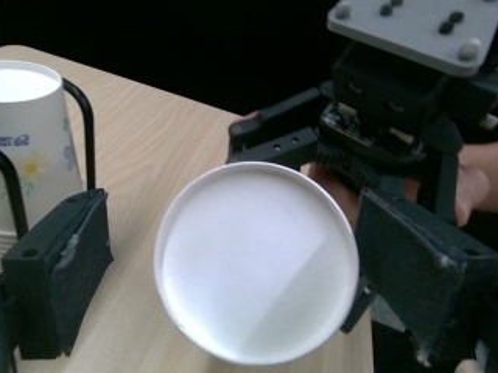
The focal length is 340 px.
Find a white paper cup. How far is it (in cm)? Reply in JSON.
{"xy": [257, 266], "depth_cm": 9.4}
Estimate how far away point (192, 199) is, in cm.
10.1
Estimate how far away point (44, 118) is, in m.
0.17
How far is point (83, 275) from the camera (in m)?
0.08
